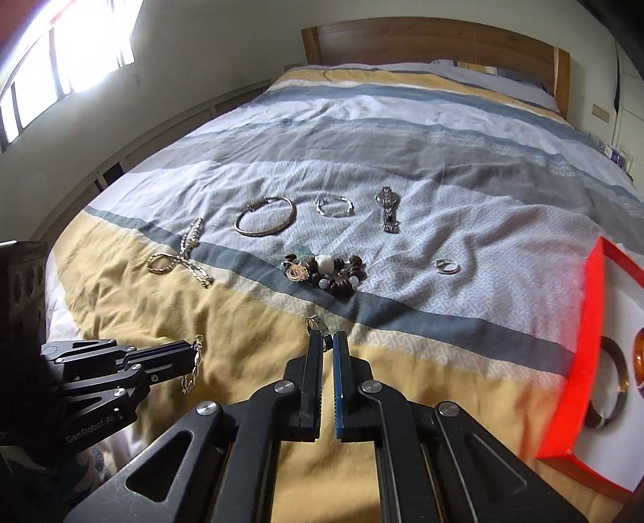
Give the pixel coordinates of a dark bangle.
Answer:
(612,384)

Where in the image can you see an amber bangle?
(638, 358)

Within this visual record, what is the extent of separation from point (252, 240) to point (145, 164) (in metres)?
0.755

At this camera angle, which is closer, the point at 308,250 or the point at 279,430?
the point at 279,430

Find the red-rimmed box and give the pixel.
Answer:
(589, 346)

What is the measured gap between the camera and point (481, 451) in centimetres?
4.5

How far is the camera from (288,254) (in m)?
0.221

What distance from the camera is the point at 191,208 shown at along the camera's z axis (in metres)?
0.307

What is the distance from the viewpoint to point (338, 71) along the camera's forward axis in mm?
1056

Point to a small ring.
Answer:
(315,322)

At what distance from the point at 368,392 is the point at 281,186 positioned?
0.908 ft

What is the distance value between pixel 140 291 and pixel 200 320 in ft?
0.334

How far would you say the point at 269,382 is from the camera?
0.147 metres

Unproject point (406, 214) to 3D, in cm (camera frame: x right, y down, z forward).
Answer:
(7.9, -6.0, 23.6)

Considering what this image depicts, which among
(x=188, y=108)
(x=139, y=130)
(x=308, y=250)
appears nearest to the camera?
(x=308, y=250)

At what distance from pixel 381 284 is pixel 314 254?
66 mm

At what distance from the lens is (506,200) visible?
217mm

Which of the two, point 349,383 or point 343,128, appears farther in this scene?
point 343,128

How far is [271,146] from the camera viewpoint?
414mm

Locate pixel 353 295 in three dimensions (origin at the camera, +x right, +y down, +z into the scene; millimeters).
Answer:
(19, 15, 181)

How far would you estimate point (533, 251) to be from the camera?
0.561 feet
